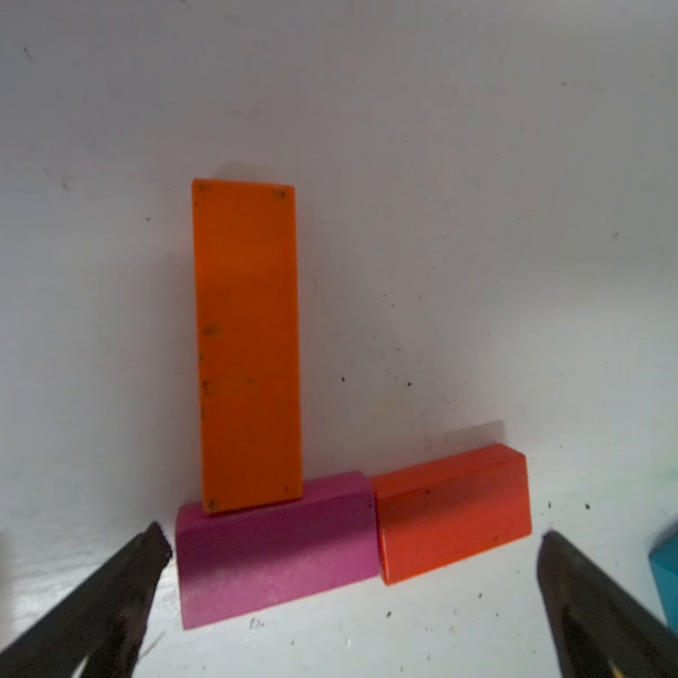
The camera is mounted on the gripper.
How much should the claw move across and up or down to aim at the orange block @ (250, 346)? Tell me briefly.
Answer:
The move is 2.8 cm left and 3.5 cm up.
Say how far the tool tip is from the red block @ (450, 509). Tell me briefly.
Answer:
The red block @ (450, 509) is 5.3 cm away.
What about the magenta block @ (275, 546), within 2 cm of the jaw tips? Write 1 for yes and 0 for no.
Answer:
0
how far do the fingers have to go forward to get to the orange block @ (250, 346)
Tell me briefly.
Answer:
3.6 cm ahead.
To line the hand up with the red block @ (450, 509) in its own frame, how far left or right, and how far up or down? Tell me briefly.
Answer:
You'd move 3.7 cm right and 2.1 cm down.
